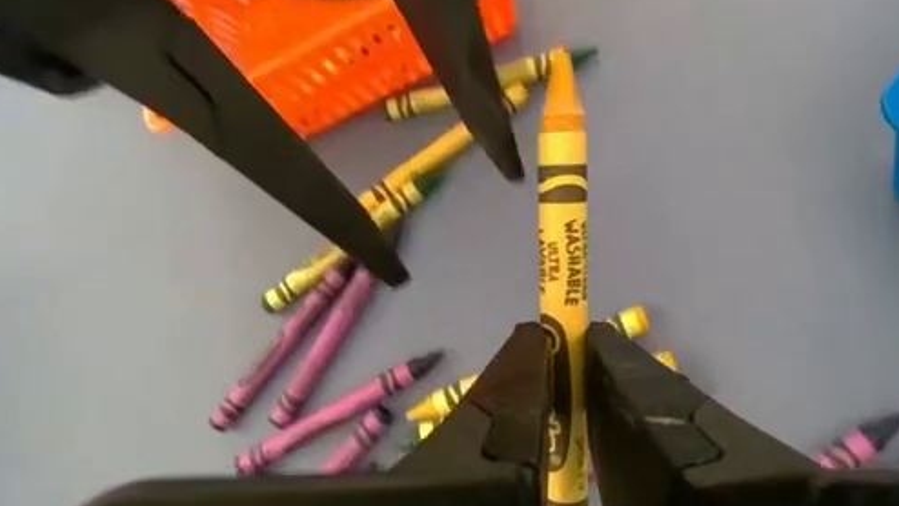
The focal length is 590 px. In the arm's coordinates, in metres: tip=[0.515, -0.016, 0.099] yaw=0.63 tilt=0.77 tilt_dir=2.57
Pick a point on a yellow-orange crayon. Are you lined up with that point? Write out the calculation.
Yellow-orange crayon: at (559, 202)
Going straight down, the gripper lands at: (640, 404)
Gap right in the picture: about 0.004 m
Gap up in the picture: about 0.022 m
Picture right, in the arm's axes = (cos(yaw), sin(yaw)) = (cos(0.63), sin(0.63)) = (0.808, 0.589)
Picture up, in the arm's axes = (-sin(yaw), cos(yaw)) = (-0.589, 0.808)
Move = gap right * picture right + gap up * picture up = 0.004 * (0.808, 0.589) + 0.022 * (-0.589, 0.808) = (-0.010, 0.020) m
Target = tip + move = (0.515, -0.016) + (-0.010, 0.020) = (0.505, 0.004) m
Distance to move = sqrt((-0.010)^2 + 0.020^2) = 0.022 m
Lined up (within 0.02 m)? 0.022 >= 0.02, so no
